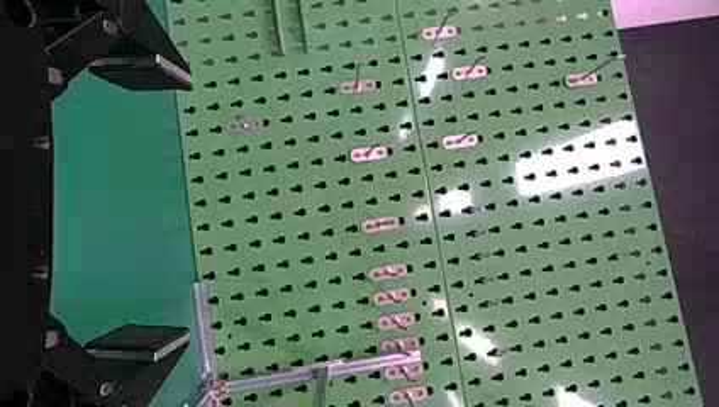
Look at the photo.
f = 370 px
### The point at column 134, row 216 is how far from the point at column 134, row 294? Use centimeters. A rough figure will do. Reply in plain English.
The distance of the point at column 134, row 294 from the point at column 134, row 216 is about 12cm.

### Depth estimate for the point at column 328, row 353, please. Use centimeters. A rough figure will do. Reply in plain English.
The point at column 328, row 353 is at a depth of 74cm.

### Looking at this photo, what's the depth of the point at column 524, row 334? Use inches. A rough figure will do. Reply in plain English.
Relative to the camera, the point at column 524, row 334 sits at a depth of 30in.

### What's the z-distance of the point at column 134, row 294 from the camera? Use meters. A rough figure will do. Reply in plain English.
The estimated depth of the point at column 134, row 294 from the camera is 0.52m.

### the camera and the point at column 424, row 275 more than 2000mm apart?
Nope.

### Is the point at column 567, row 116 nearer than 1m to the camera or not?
Yep.

